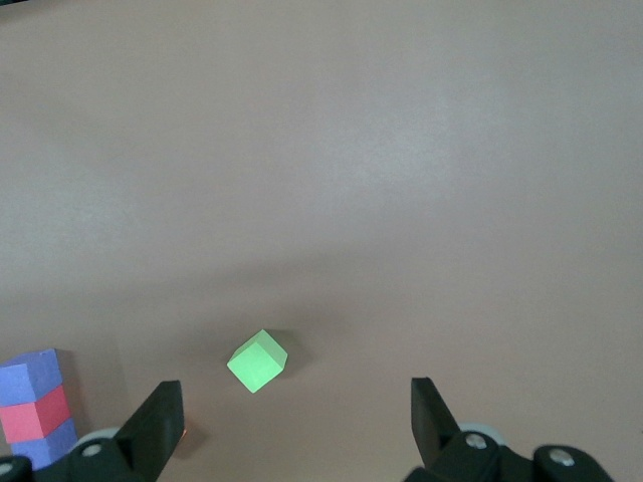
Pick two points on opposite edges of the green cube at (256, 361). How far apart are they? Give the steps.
True span: about 7.8 cm
Opposite edges: (238, 378), (278, 343)
Apparent span = sqrt((278 - 238)^2 + (378 - 343)^2) = 53 px
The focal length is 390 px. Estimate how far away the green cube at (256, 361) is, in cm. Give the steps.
Depth = focal length * true span / apparent span = 390 * 7.8 / 53 = 57.4 cm
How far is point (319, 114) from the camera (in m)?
0.584
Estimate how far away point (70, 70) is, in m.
0.593
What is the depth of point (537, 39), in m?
0.558
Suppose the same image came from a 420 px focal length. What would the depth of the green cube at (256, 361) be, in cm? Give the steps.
Depth = focal length * true span / apparent span = 420 * 7.8 / 53 = 61.8 cm
